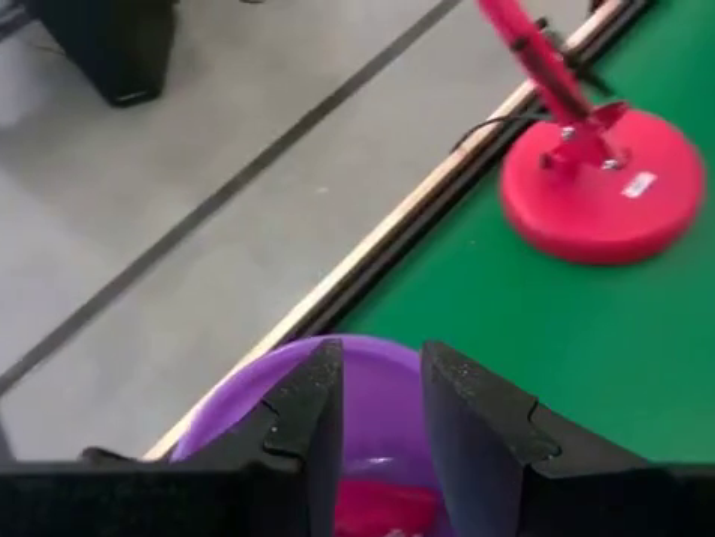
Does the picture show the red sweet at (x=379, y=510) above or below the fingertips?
below
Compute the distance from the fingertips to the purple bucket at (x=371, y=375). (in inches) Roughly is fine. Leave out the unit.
6
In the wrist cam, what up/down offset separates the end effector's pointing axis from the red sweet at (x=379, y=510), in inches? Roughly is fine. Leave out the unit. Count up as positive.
-8
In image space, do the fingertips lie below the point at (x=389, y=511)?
no
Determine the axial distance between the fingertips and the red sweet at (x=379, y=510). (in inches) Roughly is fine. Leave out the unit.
6
